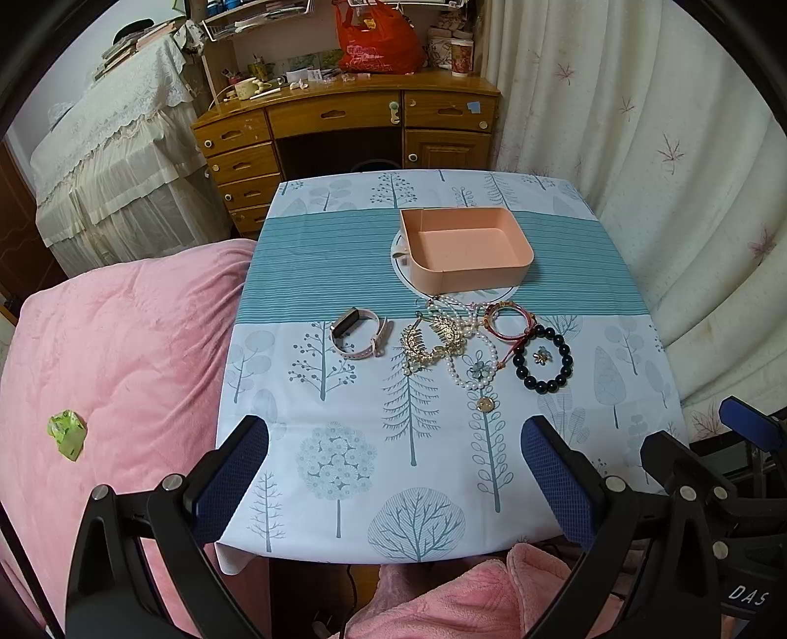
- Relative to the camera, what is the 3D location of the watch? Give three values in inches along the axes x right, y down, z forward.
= (-1.8, -0.8, 14.8)
